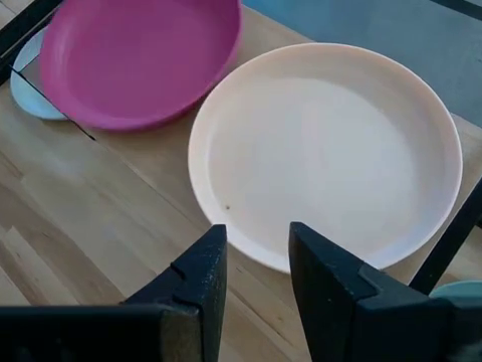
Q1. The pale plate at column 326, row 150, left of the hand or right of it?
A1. It's right for the pale plate at column 326, row 150.

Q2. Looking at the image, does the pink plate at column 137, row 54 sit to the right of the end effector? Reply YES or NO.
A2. NO

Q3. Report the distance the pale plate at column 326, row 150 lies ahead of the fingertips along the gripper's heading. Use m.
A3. It's 0.157 meters.

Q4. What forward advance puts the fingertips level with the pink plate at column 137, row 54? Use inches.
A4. The pink plate at column 137, row 54: 9.6 inches.

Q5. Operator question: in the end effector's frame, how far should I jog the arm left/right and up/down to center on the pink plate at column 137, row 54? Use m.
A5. It's 0.097 meters left and 0.061 meters up.

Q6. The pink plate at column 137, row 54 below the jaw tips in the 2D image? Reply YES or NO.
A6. NO.

